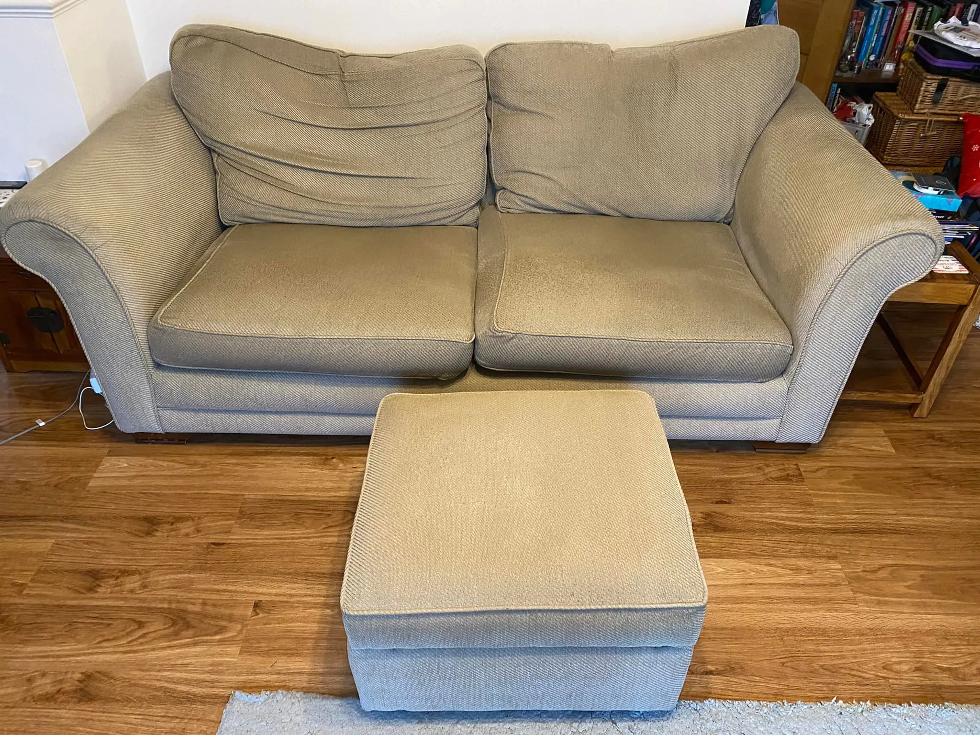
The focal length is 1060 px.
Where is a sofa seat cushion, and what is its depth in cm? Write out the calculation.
Location: (325, 301)
Opposite edges: (155, 316), (473, 292)
Size in the image = √((473 - 155)² + (316 - 292)²) = 319 px
Actual size ≈ 73.8 cm
Depth = focal length · actual size / size in the image = 1060 · 73.8 / 319 = 245.2 cm
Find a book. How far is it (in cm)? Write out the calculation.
Location: (928, 198)
Opposite edges: (891, 172), (956, 211)
Size in the image = √((956 - 891)² + (211 - 172)²) = 76 px
Actual size ≈ 20.4 cm
Depth = focal length · actual size / size in the image = 1060 · 20.4 / 76 = 284.5 cm
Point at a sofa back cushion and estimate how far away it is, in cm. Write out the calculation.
Location: (335, 128)
Opposite edges: (173, 93), (485, 158)
Size in the image = √((485 - 173)² + (158 - 93)²) = 319 px
Actual size ≈ 82.1 cm
Depth = focal length · actual size / size in the image = 1060 · 82.1 / 319 = 272.8 cm
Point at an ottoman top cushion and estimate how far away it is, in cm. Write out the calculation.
Location: (520, 525)
Opposite edges: (356, 525), (688, 525)
Size in the image = 688 - 356 = 332 px
Actual size ≈ 62.6 cm
Depth = focal length · actual size / size in the image = 1060 · 62.6 / 332 = 199.9 cm
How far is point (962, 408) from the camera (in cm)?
287.9
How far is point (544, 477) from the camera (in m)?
2.084
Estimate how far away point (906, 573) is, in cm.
242.4
